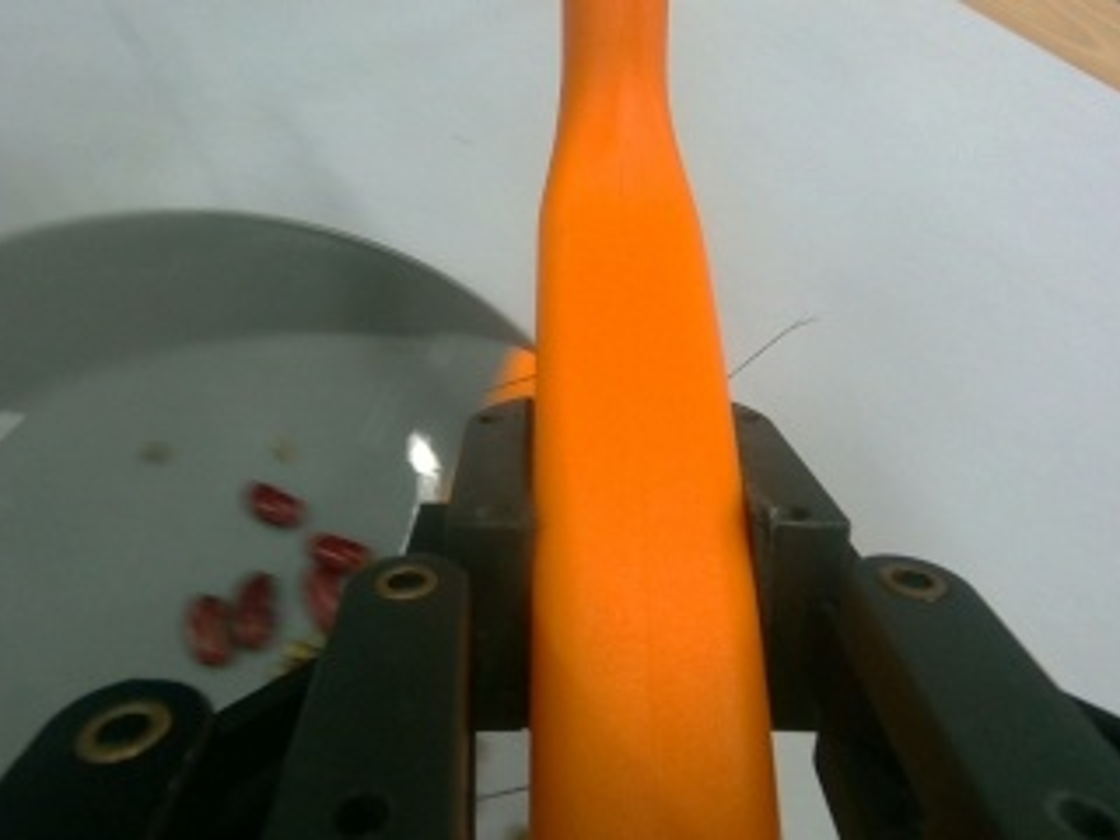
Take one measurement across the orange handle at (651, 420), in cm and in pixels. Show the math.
True size ≈ 2.2 cm
Edge pixels: (537, 420), (729, 420)
Size in pixels = 729 - 537 = 192 px
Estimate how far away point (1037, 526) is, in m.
0.184
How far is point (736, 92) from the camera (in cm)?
27.4
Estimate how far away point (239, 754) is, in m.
0.062
